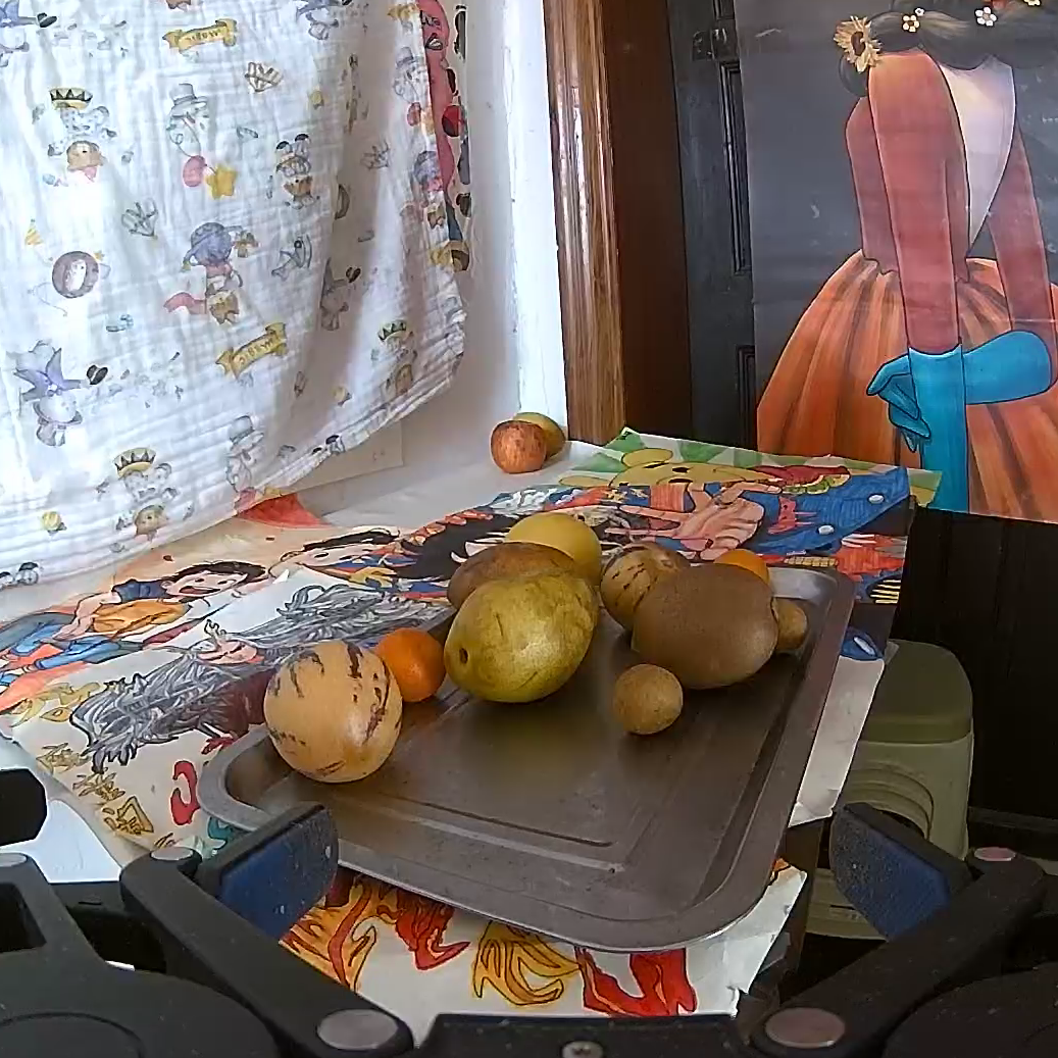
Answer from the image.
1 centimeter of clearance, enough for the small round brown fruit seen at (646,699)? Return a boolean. false
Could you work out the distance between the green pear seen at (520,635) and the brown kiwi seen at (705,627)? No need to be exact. about 7 centimeters
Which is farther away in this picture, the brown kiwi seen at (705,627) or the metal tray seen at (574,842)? the brown kiwi
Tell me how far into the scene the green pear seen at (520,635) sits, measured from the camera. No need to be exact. about 30 centimeters
